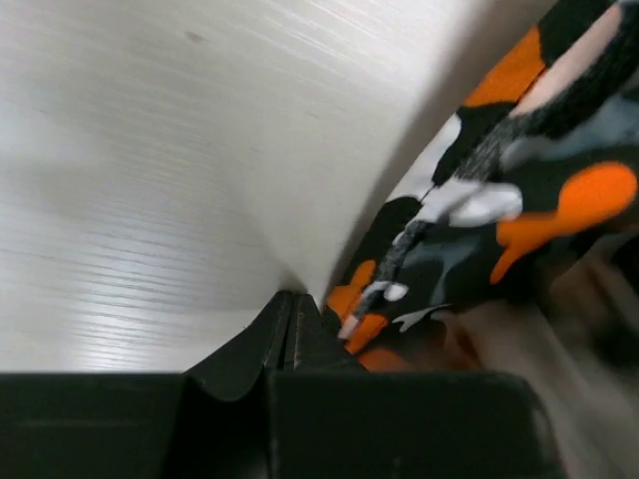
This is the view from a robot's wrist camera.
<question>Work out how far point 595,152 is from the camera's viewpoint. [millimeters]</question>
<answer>Depth: 105 millimeters.</answer>
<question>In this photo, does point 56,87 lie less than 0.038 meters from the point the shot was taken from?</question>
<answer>No.</answer>
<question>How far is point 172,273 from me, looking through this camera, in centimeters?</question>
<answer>Roughly 13 centimeters from the viewpoint.</answer>
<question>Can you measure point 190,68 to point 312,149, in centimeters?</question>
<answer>~3 centimeters</answer>
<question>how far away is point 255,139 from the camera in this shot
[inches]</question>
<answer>Roughly 4 inches from the viewpoint.</answer>
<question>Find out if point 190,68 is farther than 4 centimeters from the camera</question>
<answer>Yes.</answer>
